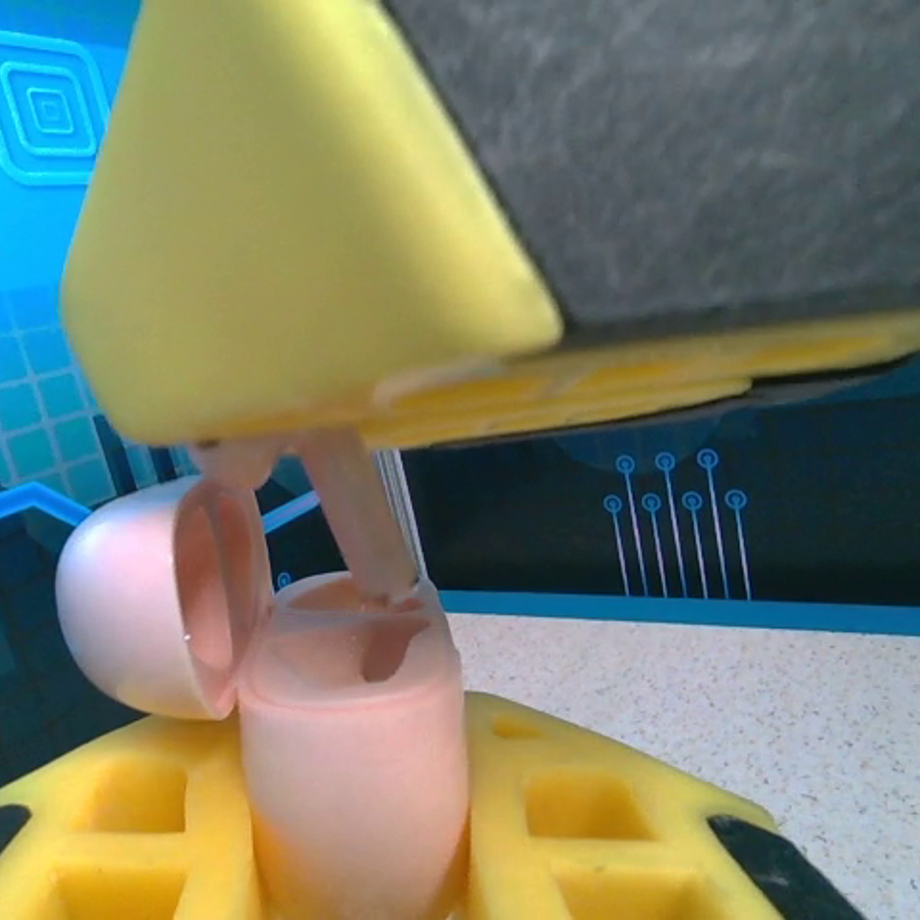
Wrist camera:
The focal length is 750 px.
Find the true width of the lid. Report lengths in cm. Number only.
2.1

